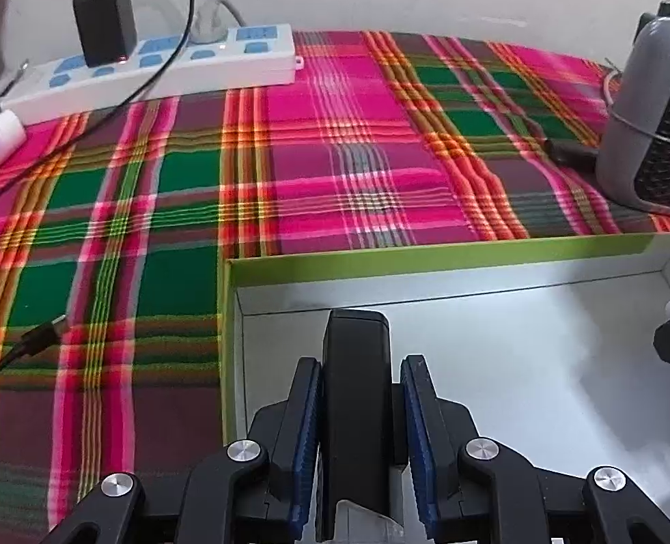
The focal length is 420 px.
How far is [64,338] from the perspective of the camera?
156mm

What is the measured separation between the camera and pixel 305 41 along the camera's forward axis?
0.35 meters

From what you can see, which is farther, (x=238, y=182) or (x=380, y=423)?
(x=238, y=182)

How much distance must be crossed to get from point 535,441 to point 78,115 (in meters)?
0.35

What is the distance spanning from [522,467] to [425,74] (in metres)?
0.33

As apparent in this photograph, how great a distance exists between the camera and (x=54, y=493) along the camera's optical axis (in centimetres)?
11.6

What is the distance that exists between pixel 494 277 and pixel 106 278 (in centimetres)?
17.5

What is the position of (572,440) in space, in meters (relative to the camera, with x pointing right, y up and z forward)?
(0.093, -0.068, 0.138)

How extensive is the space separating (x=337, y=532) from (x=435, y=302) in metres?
0.11

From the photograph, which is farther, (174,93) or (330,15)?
(330,15)

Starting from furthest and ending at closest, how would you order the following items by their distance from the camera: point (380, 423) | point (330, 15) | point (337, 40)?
point (330, 15), point (337, 40), point (380, 423)

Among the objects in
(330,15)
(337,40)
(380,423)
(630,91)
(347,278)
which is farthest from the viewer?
(330,15)

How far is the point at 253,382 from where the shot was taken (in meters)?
0.15

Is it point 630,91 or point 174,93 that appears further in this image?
point 174,93

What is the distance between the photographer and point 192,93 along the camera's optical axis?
10.97 inches

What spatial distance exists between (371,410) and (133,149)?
22.2cm

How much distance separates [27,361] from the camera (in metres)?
0.15

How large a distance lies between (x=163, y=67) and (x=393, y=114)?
6.66 inches

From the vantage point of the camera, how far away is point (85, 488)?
0.12 metres

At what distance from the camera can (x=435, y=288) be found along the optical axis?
0.560 ft

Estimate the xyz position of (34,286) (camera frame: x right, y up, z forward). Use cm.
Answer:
(-14.9, -0.8, 17.0)

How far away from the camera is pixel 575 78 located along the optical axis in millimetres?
363

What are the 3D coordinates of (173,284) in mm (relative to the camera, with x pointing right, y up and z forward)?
(-71, -6, 176)
